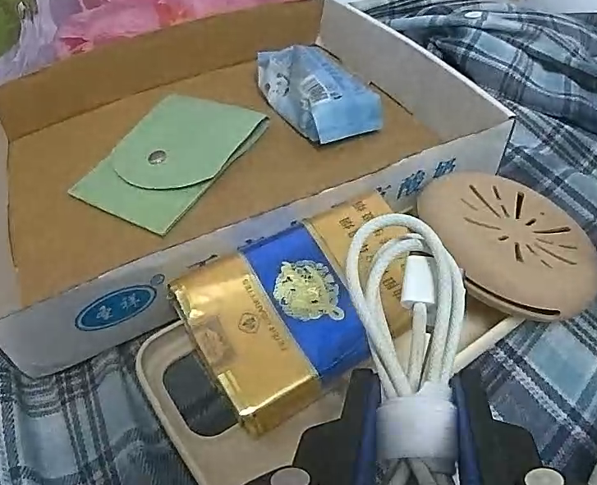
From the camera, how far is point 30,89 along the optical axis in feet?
0.874

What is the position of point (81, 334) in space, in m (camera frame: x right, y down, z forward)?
(-0.078, 0.031, 0.166)

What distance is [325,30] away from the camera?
13.25 inches

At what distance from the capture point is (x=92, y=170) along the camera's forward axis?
254mm

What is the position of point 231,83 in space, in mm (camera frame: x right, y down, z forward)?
(-46, -101, 312)

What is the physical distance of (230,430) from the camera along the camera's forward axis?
0.157 meters

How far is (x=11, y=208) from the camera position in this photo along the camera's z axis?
23.8 cm

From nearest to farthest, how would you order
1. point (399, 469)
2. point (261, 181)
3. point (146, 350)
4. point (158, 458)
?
point (399, 469), point (158, 458), point (146, 350), point (261, 181)

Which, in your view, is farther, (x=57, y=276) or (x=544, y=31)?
(x=544, y=31)

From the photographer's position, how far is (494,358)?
0.564ft

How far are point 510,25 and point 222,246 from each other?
0.879ft

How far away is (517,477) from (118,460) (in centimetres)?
12.6

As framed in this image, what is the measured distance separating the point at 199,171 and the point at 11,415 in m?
0.143

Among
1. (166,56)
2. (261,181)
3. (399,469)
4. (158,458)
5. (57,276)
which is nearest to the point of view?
(399,469)

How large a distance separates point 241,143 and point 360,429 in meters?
0.190

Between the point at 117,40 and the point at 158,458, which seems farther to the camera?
the point at 117,40

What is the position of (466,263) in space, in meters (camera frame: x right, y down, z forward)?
(0.057, 0.007, 0.166)

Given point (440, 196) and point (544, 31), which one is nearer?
point (440, 196)

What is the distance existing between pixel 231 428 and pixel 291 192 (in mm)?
120

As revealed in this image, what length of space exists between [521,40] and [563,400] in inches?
10.39

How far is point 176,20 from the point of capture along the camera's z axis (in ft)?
1.021

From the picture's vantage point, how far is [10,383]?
161 millimetres

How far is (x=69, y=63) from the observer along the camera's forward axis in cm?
27.1
